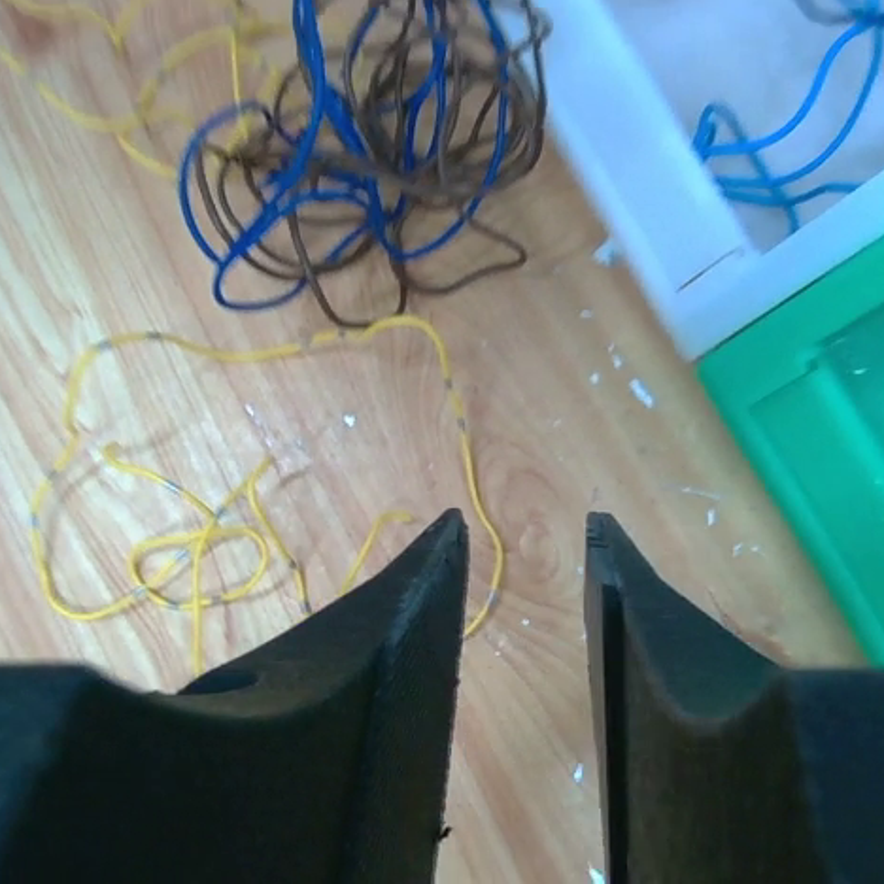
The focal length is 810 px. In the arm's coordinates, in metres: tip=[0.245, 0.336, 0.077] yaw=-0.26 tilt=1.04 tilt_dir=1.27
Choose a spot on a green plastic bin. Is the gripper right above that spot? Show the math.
Green plastic bin: at (871, 350)
Where the gripper would land: (520, 543)
Error right in the picture ≈ 0.096 m
Error up in the picture ≈ 0.052 m
Picture right, in the arm's axes = (cos(yaw), sin(yaw)) = (cos(-0.26), sin(-0.26)) = (0.966, -0.257)
Picture up, in the arm's axes = (-sin(yaw), cos(yaw)) = (0.257, 0.966)
Move = error right × picture right + error up × picture up = 0.096 × (0.966, -0.257) + 0.052 × (0.257, 0.966) = (0.106, 0.026) m
New position = tip + move = (0.245, 0.336) + (0.106, 0.026) = (0.351, 0.362) m
Distance to move = √(0.106² + 0.026²) = 0.109 m
Lined up (within 0.02 m)? 0.109 ≥ 0.02, so no
